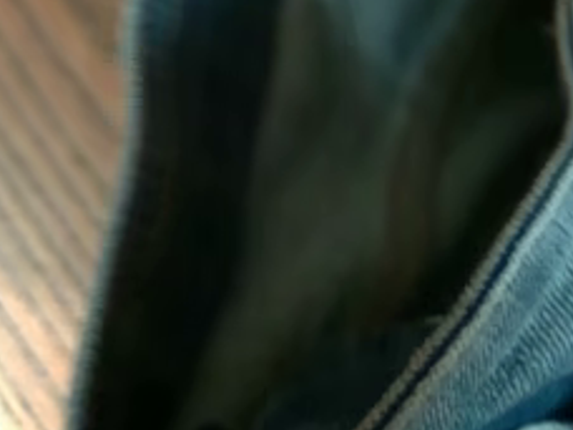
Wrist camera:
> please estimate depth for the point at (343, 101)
About 204 millimetres from the camera.
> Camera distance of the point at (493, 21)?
The camera is 201 millimetres from the point at (493, 21).
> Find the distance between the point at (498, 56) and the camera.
I'd estimate 202 millimetres.
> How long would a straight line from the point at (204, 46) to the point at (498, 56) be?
That's roughly 73 millimetres.
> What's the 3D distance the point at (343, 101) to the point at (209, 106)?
34 millimetres or so.
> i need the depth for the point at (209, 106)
The camera is 207 millimetres from the point at (209, 106).
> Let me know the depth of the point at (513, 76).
I'd say 201 millimetres.
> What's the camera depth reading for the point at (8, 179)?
The depth is 204 millimetres.
